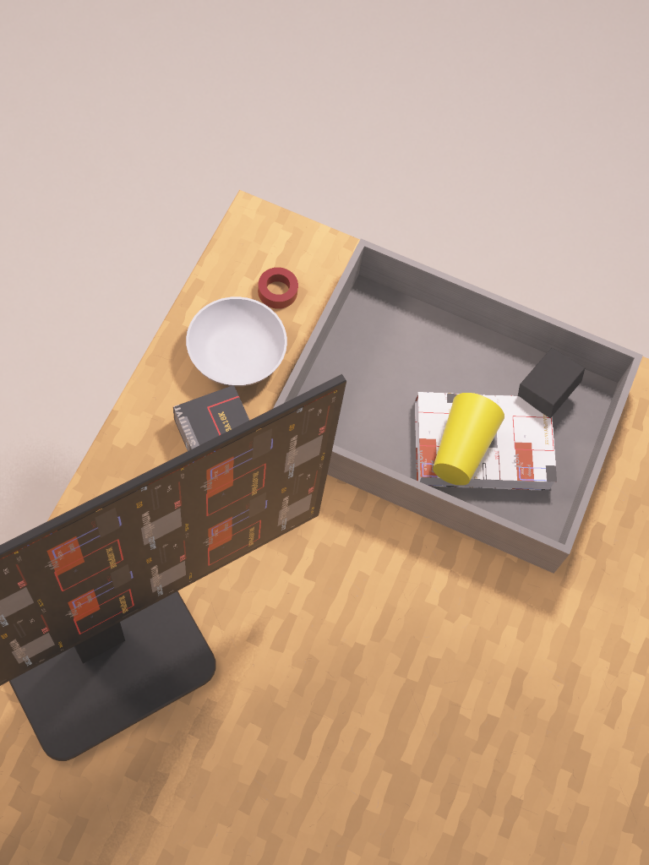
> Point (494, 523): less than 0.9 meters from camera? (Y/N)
N
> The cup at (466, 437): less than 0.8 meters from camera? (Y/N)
N
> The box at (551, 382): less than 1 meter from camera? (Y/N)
N
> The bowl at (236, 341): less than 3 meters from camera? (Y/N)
Y
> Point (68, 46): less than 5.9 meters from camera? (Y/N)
Y
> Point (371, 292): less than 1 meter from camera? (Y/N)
N
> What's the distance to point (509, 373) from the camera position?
around 1.62 meters
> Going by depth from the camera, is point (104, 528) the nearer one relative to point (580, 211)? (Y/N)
Y
